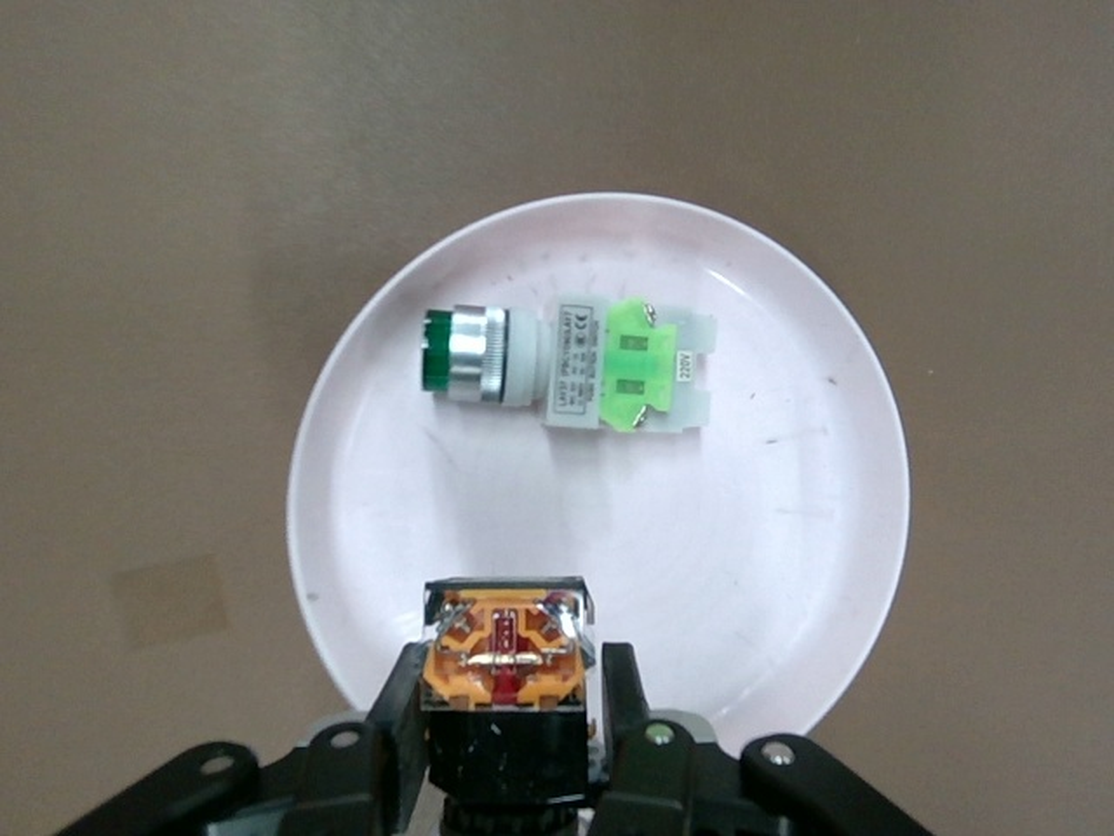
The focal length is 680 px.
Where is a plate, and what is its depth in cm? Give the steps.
Location: (737, 547)
Edges: (301, 429), (908, 497)
Span in pixels = √((908 - 301)² + (497 - 429)²) = 611 px
Real span ≈ 18.5 cm
Distance = focal length · real span / span in pixels = 680 · 18.5 / 611 = 20.6 cm
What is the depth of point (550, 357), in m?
0.187
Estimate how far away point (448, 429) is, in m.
0.206
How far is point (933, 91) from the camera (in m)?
0.222
